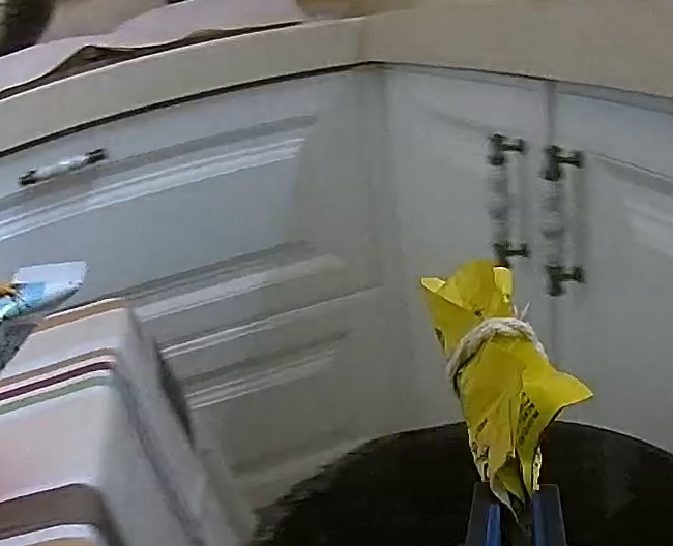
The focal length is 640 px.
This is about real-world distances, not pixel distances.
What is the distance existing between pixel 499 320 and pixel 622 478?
0.243m

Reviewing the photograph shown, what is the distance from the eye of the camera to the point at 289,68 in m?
0.776

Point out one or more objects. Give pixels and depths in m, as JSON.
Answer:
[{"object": "bin", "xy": [361, 508], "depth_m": 0.358}]

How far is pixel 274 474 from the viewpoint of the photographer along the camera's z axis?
98.3cm

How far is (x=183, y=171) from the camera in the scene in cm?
79.8

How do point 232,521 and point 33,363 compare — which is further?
point 232,521

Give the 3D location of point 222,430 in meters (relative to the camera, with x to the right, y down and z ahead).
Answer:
(-0.179, 0.228, 0.934)

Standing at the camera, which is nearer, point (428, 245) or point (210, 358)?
point (428, 245)

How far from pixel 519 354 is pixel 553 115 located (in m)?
0.373

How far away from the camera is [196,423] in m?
0.571

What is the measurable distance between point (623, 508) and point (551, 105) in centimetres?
29.9

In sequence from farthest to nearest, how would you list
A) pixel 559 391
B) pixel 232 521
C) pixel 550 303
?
pixel 232 521 → pixel 550 303 → pixel 559 391

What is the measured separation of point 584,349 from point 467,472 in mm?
182

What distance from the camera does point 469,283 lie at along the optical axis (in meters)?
0.162

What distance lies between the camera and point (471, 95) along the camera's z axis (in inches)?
22.78

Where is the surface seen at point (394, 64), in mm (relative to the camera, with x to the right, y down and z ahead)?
(61, -256, 758)

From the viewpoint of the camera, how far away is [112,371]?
384mm

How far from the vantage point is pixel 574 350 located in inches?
19.65
